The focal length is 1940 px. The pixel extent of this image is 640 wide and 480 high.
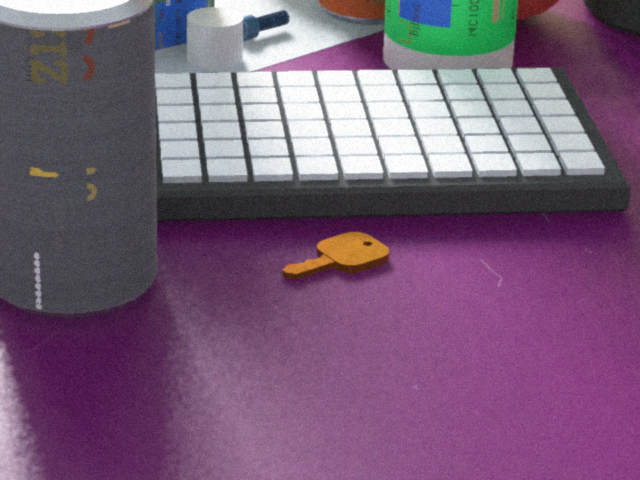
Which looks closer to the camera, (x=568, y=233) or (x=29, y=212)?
(x=29, y=212)

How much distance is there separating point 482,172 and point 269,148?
9.2cm

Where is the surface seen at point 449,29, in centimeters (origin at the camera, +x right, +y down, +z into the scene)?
(6.2, -10.1, 93.0)

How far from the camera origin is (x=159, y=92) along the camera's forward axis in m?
0.881

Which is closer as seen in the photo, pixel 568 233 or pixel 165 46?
pixel 568 233

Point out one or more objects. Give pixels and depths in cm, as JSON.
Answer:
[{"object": "keyboard", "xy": [378, 145], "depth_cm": 84.3}, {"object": "key", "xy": [342, 256], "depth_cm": 77.3}]

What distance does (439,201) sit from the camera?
2.659 ft

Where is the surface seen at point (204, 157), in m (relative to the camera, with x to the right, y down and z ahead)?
(-0.049, -0.035, 0.827)

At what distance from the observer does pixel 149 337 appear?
0.720m

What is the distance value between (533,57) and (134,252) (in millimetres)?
321

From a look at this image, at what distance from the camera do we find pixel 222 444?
25.89 inches

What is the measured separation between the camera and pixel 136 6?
690 millimetres

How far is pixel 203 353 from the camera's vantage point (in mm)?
711

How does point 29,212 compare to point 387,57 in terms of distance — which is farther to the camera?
point 387,57

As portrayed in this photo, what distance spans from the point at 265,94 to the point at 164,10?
0.108 m

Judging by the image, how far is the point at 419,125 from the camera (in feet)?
2.808

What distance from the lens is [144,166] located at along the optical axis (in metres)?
0.719

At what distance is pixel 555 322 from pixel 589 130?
0.152 metres
